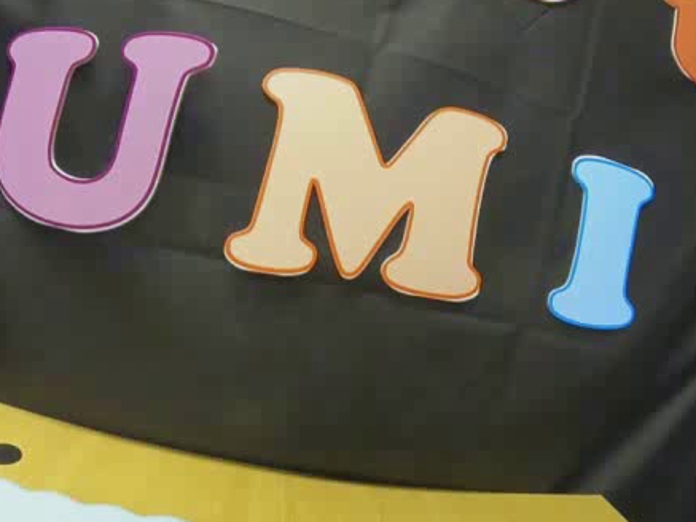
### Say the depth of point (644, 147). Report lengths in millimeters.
approximately 687 mm

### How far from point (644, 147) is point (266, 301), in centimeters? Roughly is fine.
approximately 63 cm

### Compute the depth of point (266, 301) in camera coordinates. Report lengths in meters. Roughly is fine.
approximately 0.65 m

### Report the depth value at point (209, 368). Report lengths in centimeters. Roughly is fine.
approximately 67 cm

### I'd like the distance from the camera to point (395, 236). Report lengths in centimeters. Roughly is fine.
approximately 67 cm

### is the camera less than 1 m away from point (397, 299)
yes

